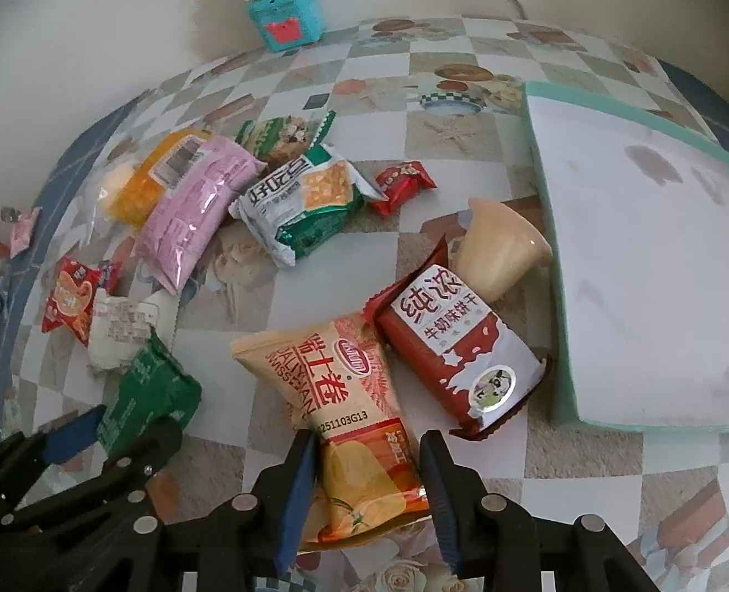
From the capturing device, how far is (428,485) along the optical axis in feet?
0.300

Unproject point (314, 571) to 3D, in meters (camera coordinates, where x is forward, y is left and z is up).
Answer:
(0.115, 0.023, -0.123)

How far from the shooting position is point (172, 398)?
142 mm

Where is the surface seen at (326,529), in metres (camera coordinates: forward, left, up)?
(0.093, 0.013, -0.077)

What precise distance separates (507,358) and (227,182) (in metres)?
0.184

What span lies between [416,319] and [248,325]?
0.311ft

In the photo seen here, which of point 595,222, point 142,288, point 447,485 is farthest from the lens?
point 142,288

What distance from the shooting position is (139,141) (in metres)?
0.335

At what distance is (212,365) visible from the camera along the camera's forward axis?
17.2cm

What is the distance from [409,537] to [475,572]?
0.077 meters

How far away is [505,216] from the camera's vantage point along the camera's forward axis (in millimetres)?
135

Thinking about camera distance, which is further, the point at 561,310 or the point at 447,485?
the point at 561,310

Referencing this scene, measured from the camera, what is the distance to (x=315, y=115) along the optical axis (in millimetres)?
254

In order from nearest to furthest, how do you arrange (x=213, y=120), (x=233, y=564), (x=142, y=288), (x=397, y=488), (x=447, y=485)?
(x=233, y=564) → (x=447, y=485) → (x=397, y=488) → (x=142, y=288) → (x=213, y=120)

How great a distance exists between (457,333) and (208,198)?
0.163 metres

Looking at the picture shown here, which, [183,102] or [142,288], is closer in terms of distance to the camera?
[142,288]

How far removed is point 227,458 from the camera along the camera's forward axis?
14.7 cm

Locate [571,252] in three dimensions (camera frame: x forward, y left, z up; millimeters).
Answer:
(159, -111, 28)

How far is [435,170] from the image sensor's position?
202 millimetres

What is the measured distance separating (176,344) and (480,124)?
253 mm

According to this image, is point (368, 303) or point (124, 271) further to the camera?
point (124, 271)

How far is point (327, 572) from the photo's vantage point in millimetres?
114
